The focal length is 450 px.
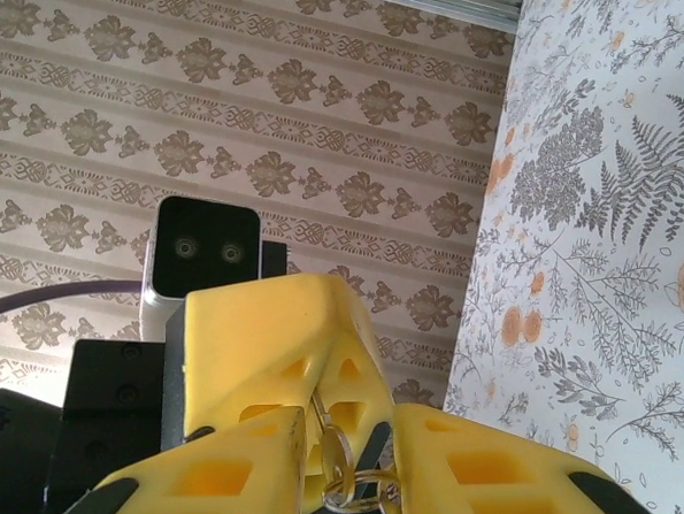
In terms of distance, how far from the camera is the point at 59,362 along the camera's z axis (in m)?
0.63

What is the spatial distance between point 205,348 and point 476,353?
1.481ft

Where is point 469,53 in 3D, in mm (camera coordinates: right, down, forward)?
(195, -311, 678)

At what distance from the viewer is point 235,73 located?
2.164 ft

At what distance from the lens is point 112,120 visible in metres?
0.65

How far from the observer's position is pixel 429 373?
0.66 meters

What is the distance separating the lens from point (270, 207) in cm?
65.7

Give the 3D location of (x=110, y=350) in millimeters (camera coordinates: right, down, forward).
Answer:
(-74, 30, 143)

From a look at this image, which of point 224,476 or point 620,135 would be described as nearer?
point 224,476

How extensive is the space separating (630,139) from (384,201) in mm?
383

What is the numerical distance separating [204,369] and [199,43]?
2.242 feet

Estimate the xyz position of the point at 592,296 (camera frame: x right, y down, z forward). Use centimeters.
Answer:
(17.8, 2.8, 31.6)

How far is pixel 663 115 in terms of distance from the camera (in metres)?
0.28

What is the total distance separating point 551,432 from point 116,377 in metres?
0.31

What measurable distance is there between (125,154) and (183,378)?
642mm

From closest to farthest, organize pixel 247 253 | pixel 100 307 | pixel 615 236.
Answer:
pixel 247 253
pixel 615 236
pixel 100 307

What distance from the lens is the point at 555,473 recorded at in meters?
0.06

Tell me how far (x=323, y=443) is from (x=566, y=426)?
0.28 meters

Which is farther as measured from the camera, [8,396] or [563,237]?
[563,237]

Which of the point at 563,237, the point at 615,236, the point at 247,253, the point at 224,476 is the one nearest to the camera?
the point at 224,476

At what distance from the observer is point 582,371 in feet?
1.02

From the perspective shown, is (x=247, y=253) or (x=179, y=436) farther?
(x=247, y=253)

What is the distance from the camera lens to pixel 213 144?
0.66 metres
